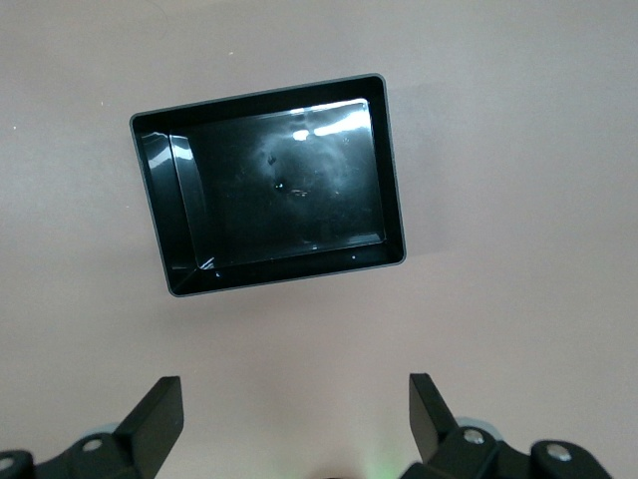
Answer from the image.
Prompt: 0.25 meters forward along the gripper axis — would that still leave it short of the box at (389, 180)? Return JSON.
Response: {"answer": true}

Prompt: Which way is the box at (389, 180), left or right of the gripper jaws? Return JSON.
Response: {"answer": "right"}

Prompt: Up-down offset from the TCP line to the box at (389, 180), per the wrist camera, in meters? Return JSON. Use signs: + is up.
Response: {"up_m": 0.100}

